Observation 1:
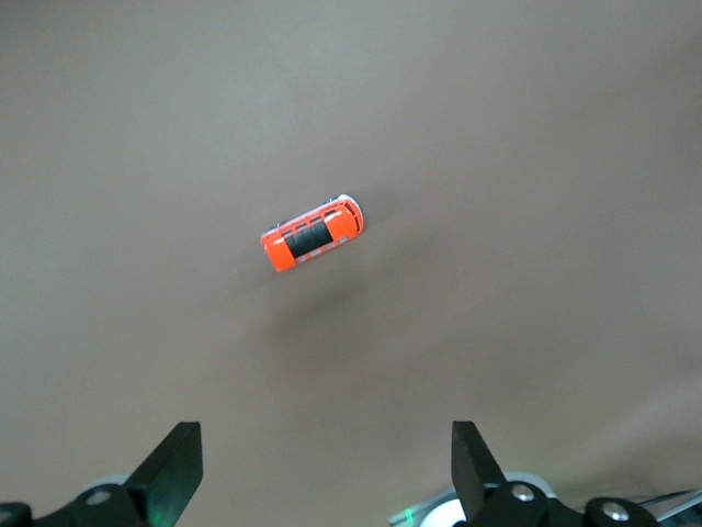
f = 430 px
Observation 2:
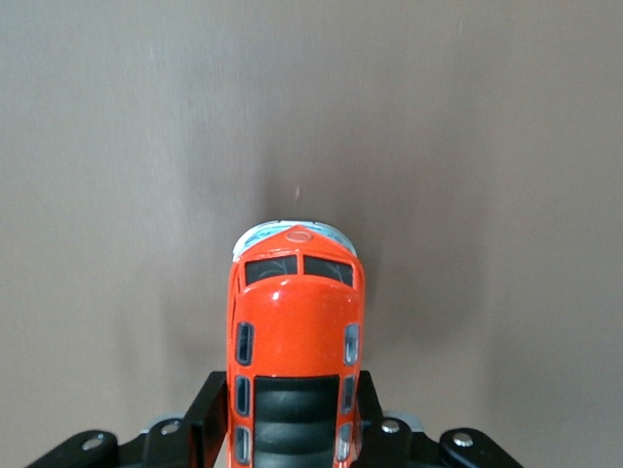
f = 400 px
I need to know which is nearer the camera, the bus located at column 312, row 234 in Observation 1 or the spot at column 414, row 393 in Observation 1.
The bus located at column 312, row 234 in Observation 1
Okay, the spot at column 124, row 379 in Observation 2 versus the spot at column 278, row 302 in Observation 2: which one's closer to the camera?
The spot at column 278, row 302 in Observation 2
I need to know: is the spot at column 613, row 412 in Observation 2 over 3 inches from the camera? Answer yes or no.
Yes
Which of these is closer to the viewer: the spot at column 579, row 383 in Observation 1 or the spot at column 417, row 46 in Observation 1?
The spot at column 417, row 46 in Observation 1
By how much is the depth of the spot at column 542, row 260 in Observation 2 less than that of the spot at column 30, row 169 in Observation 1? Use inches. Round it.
12 inches
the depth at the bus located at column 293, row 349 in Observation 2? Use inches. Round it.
Approx. 5 inches
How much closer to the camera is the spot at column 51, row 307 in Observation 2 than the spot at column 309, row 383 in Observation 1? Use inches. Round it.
17 inches
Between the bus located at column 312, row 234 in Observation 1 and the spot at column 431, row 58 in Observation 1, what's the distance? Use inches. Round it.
Approx. 10 inches
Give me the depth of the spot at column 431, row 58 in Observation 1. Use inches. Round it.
Approx. 20 inches
